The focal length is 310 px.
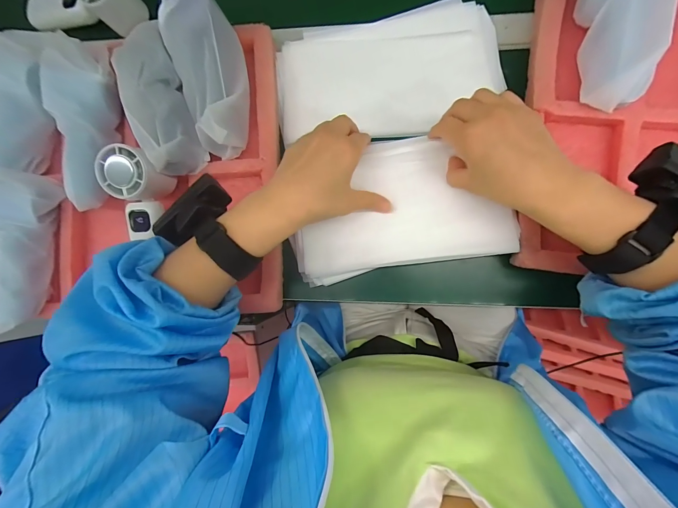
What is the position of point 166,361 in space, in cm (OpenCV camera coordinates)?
(-13.8, 8.6, 24.4)

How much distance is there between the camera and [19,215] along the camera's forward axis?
33.5cm

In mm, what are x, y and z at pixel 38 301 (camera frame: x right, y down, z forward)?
(-352, 56, 357)

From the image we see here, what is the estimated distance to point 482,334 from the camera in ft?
1.535

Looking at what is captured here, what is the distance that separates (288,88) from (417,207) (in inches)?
8.50

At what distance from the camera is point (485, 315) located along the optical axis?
0.481 m

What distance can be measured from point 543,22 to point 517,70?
1.78 inches

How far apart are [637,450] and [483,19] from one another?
43.2 cm

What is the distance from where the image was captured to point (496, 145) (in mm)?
258

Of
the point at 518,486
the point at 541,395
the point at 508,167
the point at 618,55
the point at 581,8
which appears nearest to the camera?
the point at 518,486

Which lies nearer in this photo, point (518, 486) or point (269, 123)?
point (518, 486)

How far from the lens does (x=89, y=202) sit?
13.08 inches

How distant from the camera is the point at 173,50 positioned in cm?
32.0

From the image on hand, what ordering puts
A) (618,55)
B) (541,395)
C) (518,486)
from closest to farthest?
(518,486)
(541,395)
(618,55)

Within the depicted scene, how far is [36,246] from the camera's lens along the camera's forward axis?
35.2 centimetres

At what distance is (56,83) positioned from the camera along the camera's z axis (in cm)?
32.0

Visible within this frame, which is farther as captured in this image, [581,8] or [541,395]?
[581,8]

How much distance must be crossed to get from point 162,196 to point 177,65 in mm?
142

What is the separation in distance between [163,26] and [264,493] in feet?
1.361

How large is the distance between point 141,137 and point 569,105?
1.420ft

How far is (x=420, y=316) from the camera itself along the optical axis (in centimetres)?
48.6

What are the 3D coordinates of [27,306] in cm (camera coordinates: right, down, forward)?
(-36.3, 6.2, 35.6)

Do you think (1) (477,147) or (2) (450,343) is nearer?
(1) (477,147)
